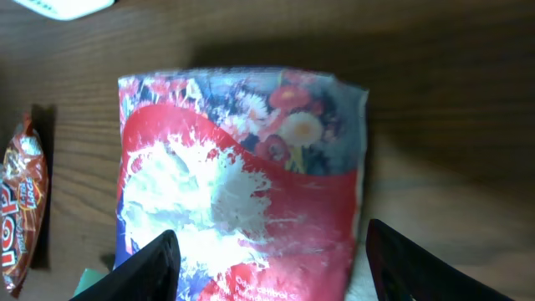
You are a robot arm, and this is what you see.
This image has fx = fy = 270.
Determine the left-right offset of the packet seen at (25, 176) from the fingertips. Reply in plain English.
Answer: Relative to the jaws, the side-to-side position of the packet seen at (25, 176) is 23.7 cm left.
Give me the depth of the packet seen at (25, 176). Reply in plain English.
Answer: The z-distance from the camera to the packet seen at (25, 176) is 26.5 cm.
